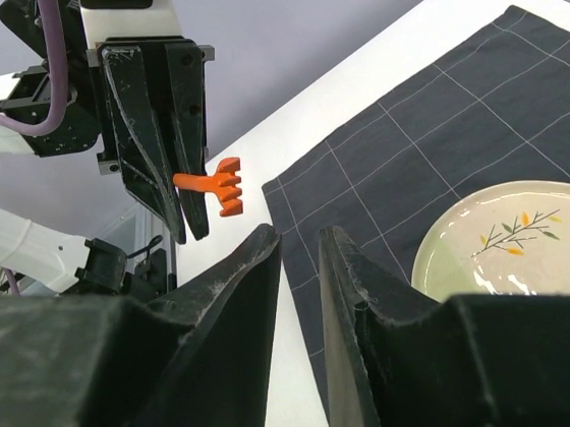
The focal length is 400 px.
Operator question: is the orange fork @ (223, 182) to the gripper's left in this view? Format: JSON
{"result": true}
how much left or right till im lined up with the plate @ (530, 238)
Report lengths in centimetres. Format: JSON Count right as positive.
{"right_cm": 21.7}
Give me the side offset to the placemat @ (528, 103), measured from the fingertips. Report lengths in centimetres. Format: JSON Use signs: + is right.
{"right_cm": 26.3}
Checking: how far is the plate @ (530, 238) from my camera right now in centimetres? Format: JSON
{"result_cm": 37.9}
